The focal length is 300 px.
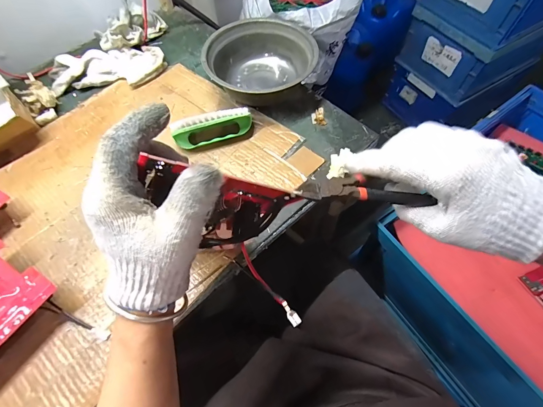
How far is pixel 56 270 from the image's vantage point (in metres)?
0.380

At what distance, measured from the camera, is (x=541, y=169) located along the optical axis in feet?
2.716

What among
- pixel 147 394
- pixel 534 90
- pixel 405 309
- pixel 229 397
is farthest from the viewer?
pixel 534 90

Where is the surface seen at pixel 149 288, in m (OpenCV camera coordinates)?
(-0.085, 0.059, 0.207)

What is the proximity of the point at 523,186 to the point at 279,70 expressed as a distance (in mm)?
456

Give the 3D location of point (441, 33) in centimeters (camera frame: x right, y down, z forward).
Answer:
(64.1, -64.1, 111.4)

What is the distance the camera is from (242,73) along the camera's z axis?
560 millimetres

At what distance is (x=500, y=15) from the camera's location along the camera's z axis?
923 mm

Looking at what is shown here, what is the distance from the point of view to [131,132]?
0.633ft

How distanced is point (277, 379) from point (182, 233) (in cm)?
32.3

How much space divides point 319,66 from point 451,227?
34.86 inches

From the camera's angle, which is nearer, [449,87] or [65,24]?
[65,24]

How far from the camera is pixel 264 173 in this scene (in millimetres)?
450

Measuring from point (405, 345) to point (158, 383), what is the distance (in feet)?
1.291

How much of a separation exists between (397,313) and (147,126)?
765 millimetres

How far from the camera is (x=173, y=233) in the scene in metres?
0.191

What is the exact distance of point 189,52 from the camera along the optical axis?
601 millimetres

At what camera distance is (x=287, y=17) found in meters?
0.767

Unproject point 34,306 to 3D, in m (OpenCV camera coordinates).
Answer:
(-0.257, 0.112, 0.322)

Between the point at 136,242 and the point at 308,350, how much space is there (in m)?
0.344

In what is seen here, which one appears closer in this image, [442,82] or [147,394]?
[147,394]

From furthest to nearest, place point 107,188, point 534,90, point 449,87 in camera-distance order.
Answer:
point 449,87 > point 534,90 > point 107,188

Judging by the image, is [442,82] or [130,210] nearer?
[130,210]
